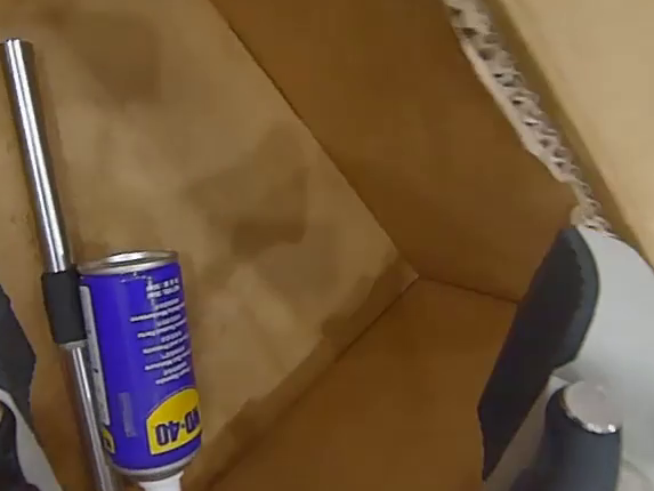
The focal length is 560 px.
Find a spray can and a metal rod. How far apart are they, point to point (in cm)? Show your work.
Spray can: at (135, 308), depth ≈ 22.7 cm
Metal rod: at (18, 61), depth ≈ 23.9 cm
Offset in the image plane ≈ 11.9 cm
Depth offset = 23.9 − 22.7 = 1.2 cm
Total distance = √(offset in the image plane² + depth offset²) = √(11.9² + 1.2²) = 12.0 cm
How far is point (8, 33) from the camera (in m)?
0.242
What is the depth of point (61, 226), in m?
0.251
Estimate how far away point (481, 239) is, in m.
0.227
